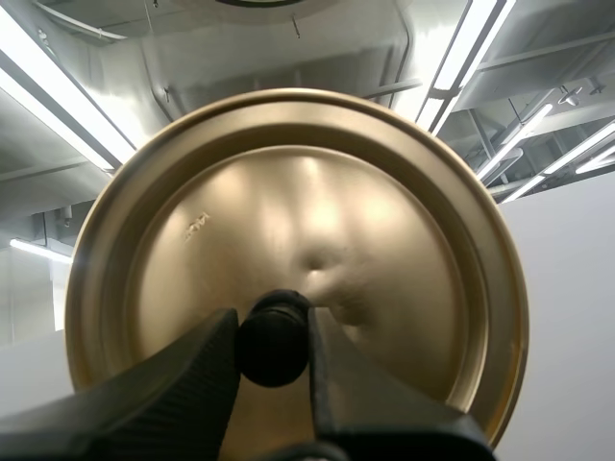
Depth to the point at column 22, row 174, please. Answer in a sentence.
Answer:
The point at column 22, row 174 lies at roughly 243 centimeters from the camera.
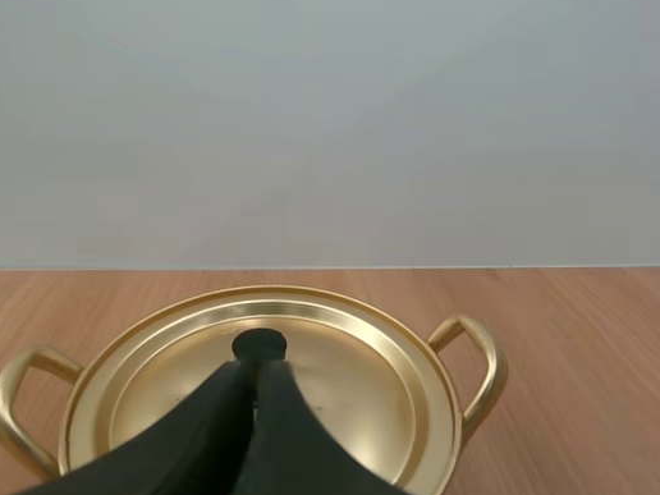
Depth to the point at column 283, row 280, please. Answer in a sentence.
Answer:
The point at column 283, row 280 lies at roughly 43 centimeters from the camera.
